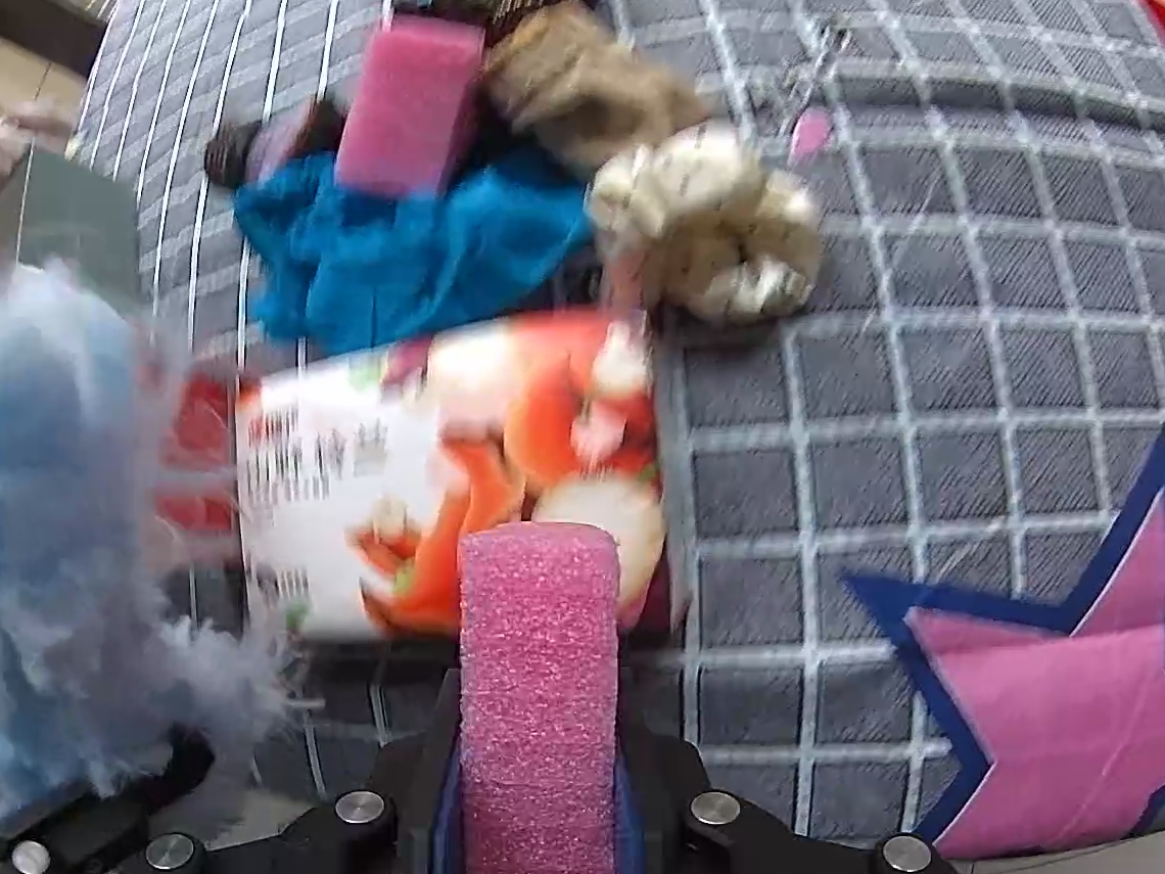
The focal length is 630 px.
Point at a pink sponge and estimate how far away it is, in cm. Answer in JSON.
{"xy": [540, 585], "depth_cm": 9.1}
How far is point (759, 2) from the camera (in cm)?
19.7
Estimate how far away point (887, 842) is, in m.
0.064
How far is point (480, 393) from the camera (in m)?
0.171
